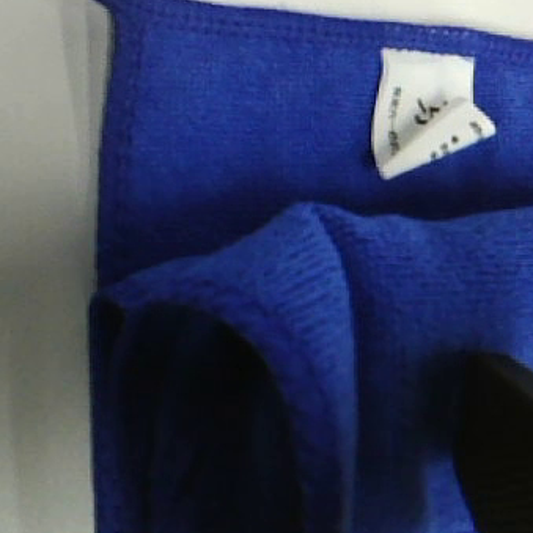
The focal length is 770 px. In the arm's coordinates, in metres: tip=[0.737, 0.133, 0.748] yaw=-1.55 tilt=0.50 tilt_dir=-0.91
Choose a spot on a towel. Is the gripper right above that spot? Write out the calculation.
Towel: pixel (225, 403)
Where the gripper would land: (210, 411)
Offset right in the picture ≈ -0.002 m
Offset up in the picture ≈ 0.004 m
Picture right, in the arm's axes = (cos(yaw), sin(yaw)) = (cos(-1.55), sin(-1.55)) = (0.021, -1.000)
Picture up, in the arm's axes = (-sin(yaw), cos(yaw)) = (1.000, 0.021)
Move = offset right * picture right + offset up * picture up = -0.002 * (0.021, -1.000) + 0.004 * (1.000, 0.021) = (0.004, 0.002) m
Goal = tip + move = (0.737, 0.133) + (0.004, 0.002) = (0.741, 0.135) m
Length of the move = sqrt(0.004^2 + 0.002^2) = 0.004 m
Lined up (within 0.02 m)? 0.004 < 0.02, so yes
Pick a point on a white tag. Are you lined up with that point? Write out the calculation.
White tag: pixel (425, 136)
Where the gripper would land: (210, 411)
Offset right in the picture ≈ 0.040 m
Offset up in the picture ≈ 0.043 m
Picture right, in the arm's axes = (cos(yaw), sin(yaw)) = (cos(-1.55), sin(-1.55)) = (0.021, -1.000)
Picture up, in the arm's axes = (-sin(yaw), cos(yaw)) = (1.000, 0.021)
Move = offset right * picture right + offset up * picture up = 0.040 * (0.021, -1.000) + 0.043 * (1.000, 0.021) = (0.044, -0.039) m
Goal = tip + move = (0.737, 0.133) + (0.044, -0.039) = (0.781, 0.094) m
Length of the move = sqrt(0.044^2 + (-0.039)^2) = 0.059 m
Lined up (within 0.02 m)? 0.059 >= 0.02, so no
